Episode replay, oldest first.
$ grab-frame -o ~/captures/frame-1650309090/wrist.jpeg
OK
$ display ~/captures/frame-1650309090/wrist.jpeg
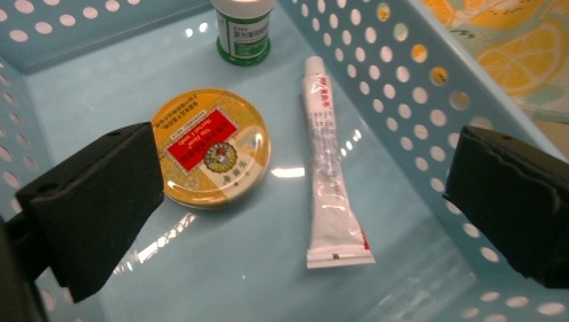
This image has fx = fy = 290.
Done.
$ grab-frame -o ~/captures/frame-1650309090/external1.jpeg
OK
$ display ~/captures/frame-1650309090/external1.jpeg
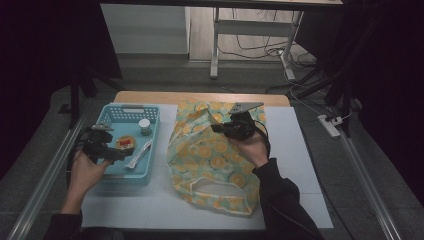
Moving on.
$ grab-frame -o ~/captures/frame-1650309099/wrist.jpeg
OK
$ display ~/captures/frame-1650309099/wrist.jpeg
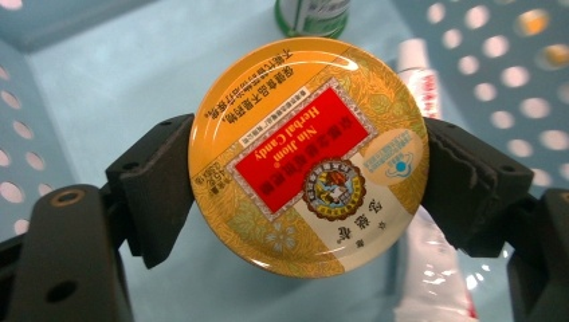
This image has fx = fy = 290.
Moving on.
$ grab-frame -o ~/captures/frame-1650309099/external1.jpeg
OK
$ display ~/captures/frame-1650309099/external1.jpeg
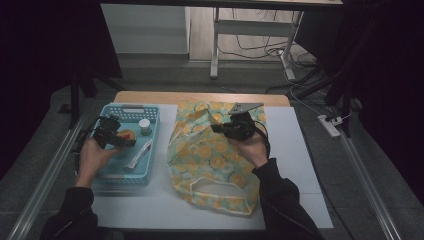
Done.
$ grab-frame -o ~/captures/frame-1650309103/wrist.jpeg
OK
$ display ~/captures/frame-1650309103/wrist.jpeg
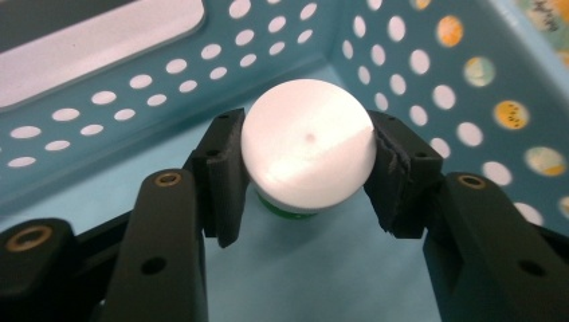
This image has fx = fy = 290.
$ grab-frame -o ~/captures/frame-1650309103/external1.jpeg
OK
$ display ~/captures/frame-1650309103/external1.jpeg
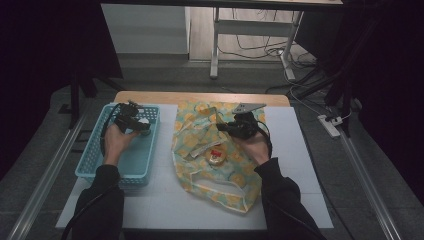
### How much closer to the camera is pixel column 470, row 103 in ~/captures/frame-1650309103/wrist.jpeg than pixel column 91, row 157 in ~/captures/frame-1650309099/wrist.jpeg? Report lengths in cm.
5.3 cm

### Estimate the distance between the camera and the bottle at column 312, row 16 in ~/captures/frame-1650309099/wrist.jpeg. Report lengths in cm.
13.4 cm

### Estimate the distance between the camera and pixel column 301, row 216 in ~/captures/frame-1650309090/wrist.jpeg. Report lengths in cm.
17.6 cm

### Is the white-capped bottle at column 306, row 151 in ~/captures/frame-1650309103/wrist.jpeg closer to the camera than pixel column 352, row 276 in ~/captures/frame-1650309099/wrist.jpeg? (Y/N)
Y

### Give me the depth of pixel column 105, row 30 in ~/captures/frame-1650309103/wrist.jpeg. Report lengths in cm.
8.7 cm

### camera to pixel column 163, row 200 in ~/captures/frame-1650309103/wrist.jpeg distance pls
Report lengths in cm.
6.7 cm

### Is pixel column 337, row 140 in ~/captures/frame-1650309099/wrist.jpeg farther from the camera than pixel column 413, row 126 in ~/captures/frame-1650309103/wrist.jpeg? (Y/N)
N

